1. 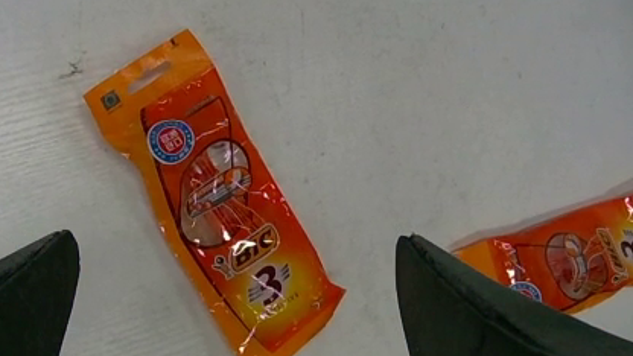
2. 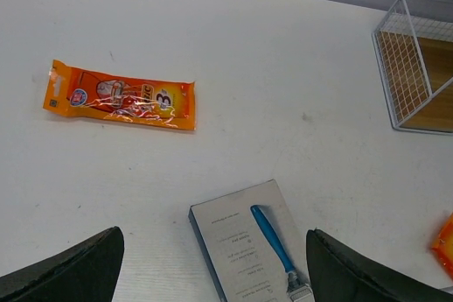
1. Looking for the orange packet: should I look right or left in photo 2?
left
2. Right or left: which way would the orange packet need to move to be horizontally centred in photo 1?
right
